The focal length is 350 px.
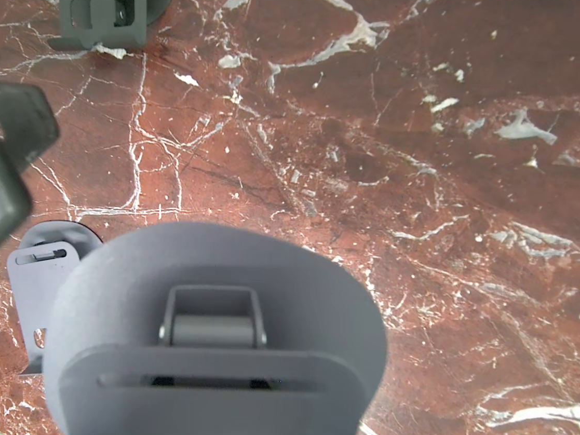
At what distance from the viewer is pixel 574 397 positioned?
0.753ft

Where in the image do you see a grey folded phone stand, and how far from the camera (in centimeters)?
(212, 366), 6.1 centimeters

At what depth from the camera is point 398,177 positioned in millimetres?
218

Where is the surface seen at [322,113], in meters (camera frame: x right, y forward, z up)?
(0.015, 0.215, 0.055)

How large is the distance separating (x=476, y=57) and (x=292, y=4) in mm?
98

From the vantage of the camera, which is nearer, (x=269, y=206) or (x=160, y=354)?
(x=160, y=354)

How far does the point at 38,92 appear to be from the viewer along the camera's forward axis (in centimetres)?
8.8

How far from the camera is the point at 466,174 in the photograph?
0.218 meters

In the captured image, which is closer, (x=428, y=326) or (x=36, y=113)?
(x=36, y=113)

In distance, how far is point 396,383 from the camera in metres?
0.231

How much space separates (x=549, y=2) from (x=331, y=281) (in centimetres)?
20.0

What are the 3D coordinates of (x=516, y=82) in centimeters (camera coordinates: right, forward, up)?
(10.8, 21.3, 6.2)

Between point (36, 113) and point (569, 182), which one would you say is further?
point (569, 182)

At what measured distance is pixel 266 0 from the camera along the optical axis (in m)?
0.209

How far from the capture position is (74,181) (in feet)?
0.722

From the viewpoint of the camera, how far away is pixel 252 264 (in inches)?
2.87

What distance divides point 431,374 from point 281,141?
0.157 meters

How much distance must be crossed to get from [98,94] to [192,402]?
0.216 metres
